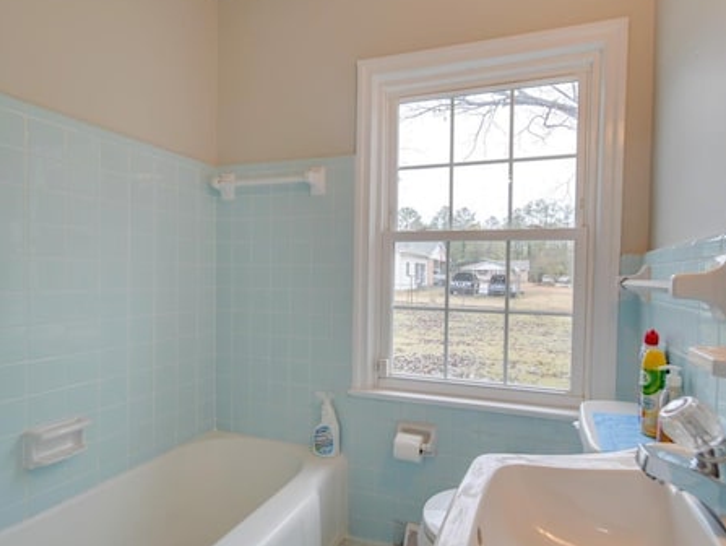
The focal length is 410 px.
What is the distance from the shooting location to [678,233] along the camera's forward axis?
1043 millimetres

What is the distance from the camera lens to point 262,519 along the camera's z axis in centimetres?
132

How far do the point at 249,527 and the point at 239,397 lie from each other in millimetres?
796

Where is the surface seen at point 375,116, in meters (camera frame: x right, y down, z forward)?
(0.07, -0.67, 1.78)

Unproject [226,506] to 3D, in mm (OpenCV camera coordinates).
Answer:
(-585, 1037, 1854)

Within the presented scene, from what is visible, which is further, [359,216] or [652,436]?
[359,216]

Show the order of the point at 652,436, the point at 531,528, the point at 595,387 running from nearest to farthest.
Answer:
the point at 531,528 → the point at 652,436 → the point at 595,387

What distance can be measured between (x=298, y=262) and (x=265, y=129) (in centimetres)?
64

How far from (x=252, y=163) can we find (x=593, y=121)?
4.87 ft

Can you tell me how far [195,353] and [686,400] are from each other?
6.27 ft

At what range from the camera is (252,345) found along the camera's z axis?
2.00m

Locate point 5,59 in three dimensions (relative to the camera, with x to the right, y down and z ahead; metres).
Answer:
(-1.04, -0.63, 1.38)

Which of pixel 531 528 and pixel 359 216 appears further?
pixel 359 216

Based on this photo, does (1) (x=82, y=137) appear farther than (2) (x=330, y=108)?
No

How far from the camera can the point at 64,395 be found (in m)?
1.49

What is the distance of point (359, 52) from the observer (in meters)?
1.78

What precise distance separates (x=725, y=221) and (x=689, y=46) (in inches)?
22.6

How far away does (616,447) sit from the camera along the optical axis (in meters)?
0.91

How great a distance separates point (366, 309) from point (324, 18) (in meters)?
1.29

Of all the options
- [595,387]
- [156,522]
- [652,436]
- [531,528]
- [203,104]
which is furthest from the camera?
[203,104]

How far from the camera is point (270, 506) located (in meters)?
1.39

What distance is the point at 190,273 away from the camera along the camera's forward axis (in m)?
1.99

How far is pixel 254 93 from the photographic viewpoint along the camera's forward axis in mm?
2023
